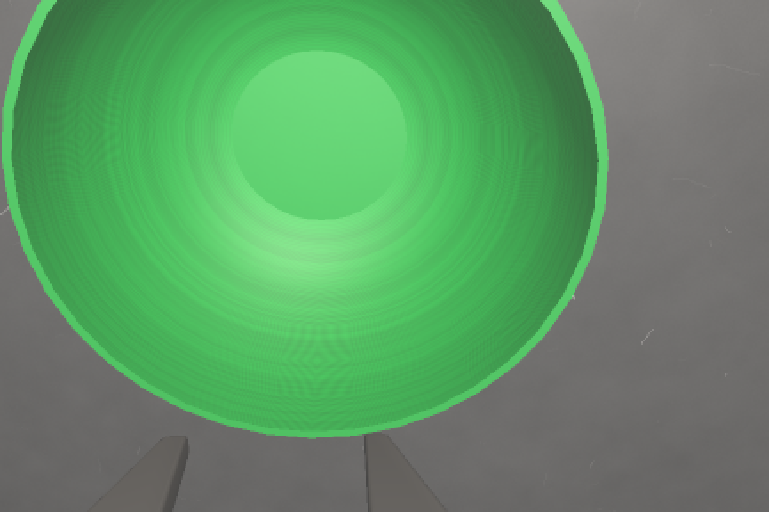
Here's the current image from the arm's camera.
(1) What's the horizontal offset of pixel x=119, y=376 from the tool tip in this view?
Solution: 101 mm left or so.
(2) Which way to pixel x=748, y=201 from the tool tip, left or right?
Solution: Right, I think.
(3) From the jaws, how far left or right is pixel x=395, y=285?
Solution: Around 34 mm right.
(4) Robot, how far forward along the gripper's pointing direction is the bowl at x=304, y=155 from your fingertips?
Solution: 164 mm more.
(5) If we only count the gripper's forward direction, how far is pixel x=119, y=376 from the fingertips?
Solution: Roughly 170 mm ahead of the tips.
